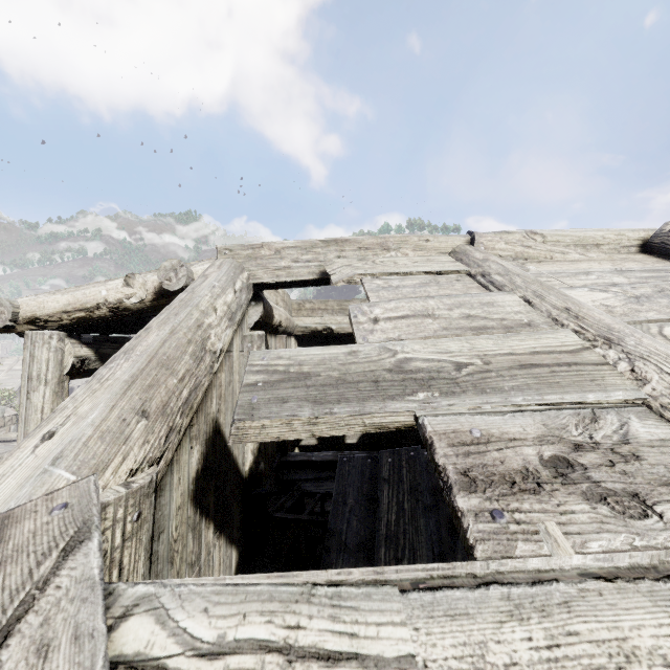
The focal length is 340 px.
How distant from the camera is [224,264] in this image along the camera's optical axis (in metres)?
3.22

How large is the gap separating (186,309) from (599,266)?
3.55 metres

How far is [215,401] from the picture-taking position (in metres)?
2.38

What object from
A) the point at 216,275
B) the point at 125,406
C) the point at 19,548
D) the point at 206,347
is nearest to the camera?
the point at 19,548

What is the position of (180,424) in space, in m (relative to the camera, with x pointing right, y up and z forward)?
(-0.75, -0.43, 1.62)

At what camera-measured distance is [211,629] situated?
720mm

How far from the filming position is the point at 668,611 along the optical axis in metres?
0.74

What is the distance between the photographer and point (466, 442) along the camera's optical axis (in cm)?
123

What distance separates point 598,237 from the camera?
3.47 metres

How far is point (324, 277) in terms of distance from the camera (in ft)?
11.2

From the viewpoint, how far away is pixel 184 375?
1759 mm

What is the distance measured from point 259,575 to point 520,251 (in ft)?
11.5

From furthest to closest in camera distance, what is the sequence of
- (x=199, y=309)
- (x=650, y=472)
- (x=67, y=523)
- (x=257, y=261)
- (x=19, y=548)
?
(x=257, y=261) → (x=199, y=309) → (x=650, y=472) → (x=67, y=523) → (x=19, y=548)

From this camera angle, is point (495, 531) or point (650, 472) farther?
point (650, 472)

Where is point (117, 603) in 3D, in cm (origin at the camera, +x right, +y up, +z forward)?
(-49, -61, 76)

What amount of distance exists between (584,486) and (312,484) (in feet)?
14.4

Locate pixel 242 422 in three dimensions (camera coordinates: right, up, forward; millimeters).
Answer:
(-387, -365, 1399)

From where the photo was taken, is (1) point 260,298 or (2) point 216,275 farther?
(1) point 260,298

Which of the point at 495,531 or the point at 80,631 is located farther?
the point at 495,531

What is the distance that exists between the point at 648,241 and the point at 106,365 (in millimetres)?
4805

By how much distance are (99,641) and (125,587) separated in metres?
0.22

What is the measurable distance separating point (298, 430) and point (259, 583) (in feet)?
2.10

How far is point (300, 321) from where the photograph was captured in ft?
26.3
